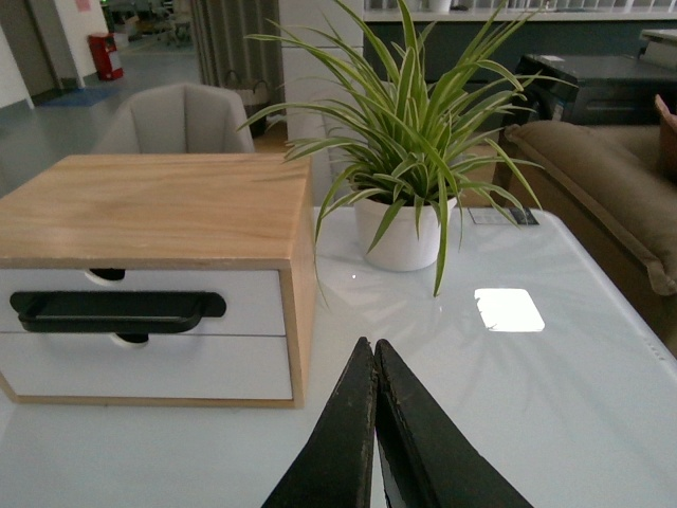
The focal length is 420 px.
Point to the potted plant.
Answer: 407,228
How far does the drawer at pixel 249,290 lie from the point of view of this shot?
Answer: 15.3in
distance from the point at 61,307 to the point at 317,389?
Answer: 11.2in
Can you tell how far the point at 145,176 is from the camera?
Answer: 21.0in
